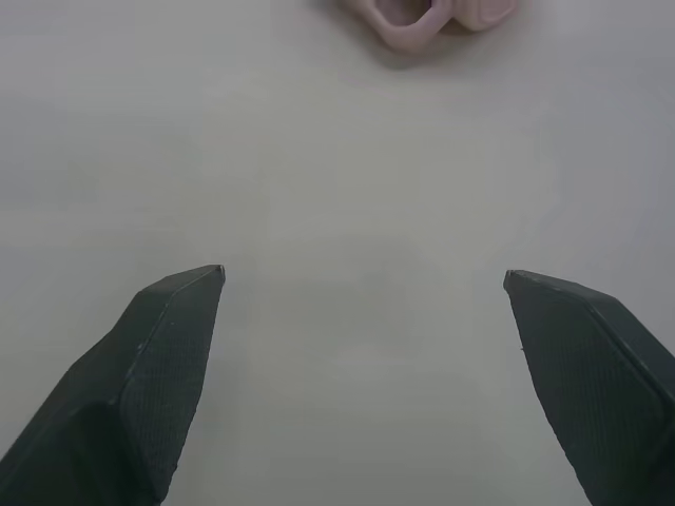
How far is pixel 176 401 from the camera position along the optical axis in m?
0.07

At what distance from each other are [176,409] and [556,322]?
73 mm

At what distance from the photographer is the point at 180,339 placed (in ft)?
0.24

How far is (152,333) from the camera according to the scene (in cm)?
6.4

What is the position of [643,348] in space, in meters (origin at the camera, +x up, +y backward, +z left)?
(-0.015, -0.064, -0.047)

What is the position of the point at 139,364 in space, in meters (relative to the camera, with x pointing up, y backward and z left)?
(-0.016, -0.060, 0.029)

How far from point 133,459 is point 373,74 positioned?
0.593 ft

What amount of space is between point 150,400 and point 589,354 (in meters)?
0.07

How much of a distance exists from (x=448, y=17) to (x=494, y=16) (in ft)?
0.07

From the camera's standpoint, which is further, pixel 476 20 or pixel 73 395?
pixel 476 20

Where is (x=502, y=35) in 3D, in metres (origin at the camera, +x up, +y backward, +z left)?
(0.108, -0.202, -0.081)

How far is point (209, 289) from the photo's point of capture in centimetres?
9.3

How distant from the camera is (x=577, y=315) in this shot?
73 millimetres

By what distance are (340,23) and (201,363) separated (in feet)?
0.61

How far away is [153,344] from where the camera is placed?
2.50 inches

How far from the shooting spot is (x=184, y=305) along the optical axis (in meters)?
0.08

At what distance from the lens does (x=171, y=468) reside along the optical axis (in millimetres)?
69

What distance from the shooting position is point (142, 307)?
7.1 cm
